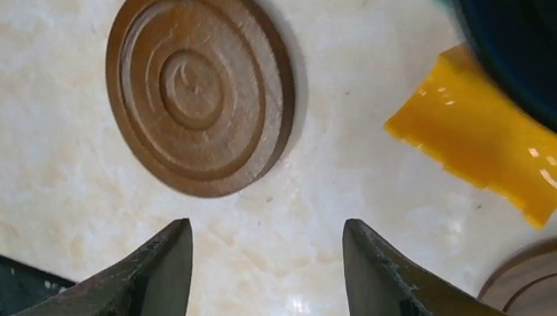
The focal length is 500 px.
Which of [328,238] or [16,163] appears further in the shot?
[16,163]

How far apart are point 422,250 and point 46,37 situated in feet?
0.811

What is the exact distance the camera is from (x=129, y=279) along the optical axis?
3.69 inches

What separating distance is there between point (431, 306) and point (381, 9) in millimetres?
140

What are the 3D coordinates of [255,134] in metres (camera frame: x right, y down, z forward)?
(-0.011, -0.011, 0.232)

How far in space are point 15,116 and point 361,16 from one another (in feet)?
0.845

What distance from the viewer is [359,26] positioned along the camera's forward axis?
19.9 centimetres

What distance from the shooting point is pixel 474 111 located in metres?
0.163

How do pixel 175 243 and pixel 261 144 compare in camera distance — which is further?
pixel 261 144

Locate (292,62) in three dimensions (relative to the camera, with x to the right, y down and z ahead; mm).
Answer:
(6, -42, 219)

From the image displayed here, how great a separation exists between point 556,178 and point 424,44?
0.220 ft

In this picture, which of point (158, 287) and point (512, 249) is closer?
point (158, 287)

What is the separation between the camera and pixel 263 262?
0.859 ft

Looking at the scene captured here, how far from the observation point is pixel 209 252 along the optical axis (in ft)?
0.919

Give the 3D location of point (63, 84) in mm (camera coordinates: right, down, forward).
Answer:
(-132, -45, 303)

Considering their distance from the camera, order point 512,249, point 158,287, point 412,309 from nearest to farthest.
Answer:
point 412,309
point 158,287
point 512,249

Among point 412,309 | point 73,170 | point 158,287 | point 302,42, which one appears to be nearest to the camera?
point 412,309

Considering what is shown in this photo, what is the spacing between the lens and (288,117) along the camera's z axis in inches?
8.82

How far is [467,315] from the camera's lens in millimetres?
77

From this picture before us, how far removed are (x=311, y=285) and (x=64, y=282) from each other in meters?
0.215

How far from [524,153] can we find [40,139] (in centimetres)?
29.4

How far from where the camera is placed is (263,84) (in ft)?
0.727

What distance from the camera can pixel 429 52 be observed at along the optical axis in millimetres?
188
